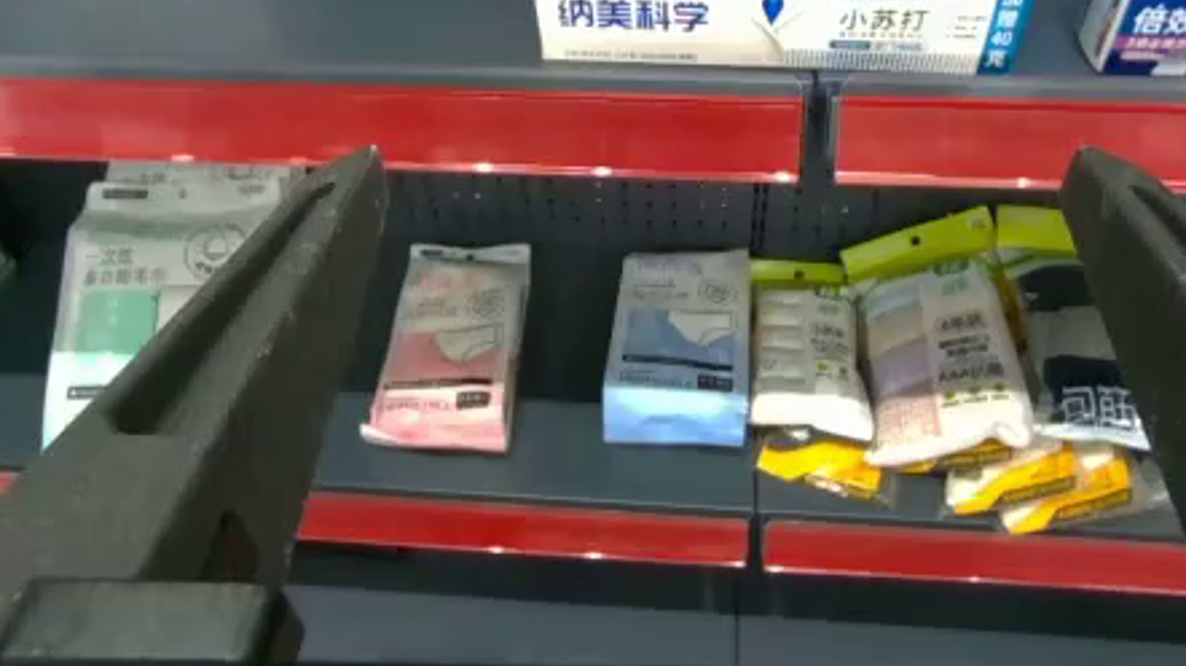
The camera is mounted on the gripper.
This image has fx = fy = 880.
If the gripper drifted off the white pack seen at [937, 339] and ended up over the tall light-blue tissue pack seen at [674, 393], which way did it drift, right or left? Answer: Left.
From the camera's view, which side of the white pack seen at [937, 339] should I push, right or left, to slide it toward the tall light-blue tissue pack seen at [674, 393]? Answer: Right.
